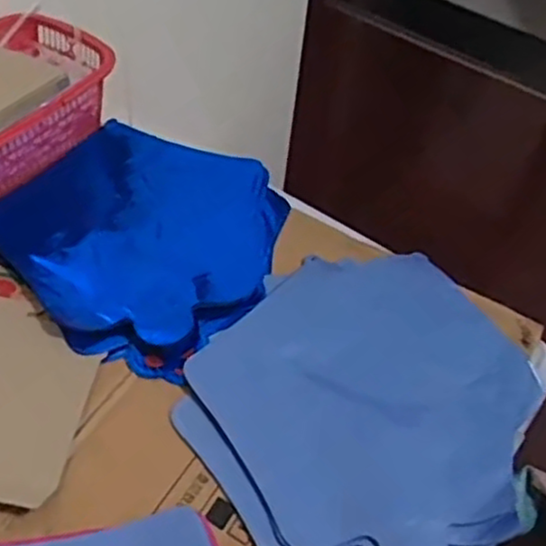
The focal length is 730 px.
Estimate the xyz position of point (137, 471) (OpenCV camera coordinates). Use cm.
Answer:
(-9.5, 13.9, 49.8)

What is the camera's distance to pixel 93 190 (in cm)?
67.6

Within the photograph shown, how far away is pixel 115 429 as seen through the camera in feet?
1.69

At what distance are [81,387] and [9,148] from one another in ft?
0.73

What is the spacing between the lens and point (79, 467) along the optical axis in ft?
1.63

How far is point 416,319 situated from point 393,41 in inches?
81.48

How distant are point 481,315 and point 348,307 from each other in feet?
0.36

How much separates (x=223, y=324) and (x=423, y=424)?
0.567ft

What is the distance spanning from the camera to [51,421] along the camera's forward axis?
0.52 meters

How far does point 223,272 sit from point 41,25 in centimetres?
32.2

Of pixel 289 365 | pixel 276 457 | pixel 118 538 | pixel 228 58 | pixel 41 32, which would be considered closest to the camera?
pixel 118 538

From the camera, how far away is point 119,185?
68.6 cm

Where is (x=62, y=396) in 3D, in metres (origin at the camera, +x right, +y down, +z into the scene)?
(-0.157, 0.092, 0.529)

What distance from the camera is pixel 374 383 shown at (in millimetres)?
568

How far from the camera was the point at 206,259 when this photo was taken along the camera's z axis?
0.62 meters

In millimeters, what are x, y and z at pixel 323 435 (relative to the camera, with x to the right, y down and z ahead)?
(37, 119, 529)

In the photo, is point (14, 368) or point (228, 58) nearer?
point (14, 368)

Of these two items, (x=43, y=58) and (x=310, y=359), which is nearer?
(x=310, y=359)

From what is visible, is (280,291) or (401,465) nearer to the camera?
(401,465)

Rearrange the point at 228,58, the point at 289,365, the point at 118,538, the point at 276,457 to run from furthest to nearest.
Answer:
the point at 228,58
the point at 289,365
the point at 276,457
the point at 118,538

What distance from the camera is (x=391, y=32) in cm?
248.8

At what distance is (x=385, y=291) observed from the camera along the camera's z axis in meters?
0.62

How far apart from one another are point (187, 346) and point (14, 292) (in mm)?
154
